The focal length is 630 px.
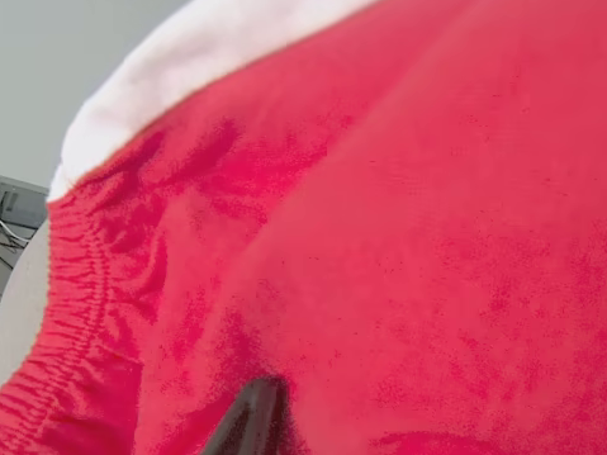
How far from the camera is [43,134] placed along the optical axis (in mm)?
851

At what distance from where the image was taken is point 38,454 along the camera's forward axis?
0.137m

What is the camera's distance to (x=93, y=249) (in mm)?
147

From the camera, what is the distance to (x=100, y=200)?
0.145m

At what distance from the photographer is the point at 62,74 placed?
72.6 centimetres

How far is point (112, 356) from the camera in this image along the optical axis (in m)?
0.145

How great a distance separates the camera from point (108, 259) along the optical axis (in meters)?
0.147

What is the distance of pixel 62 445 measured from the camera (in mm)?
139
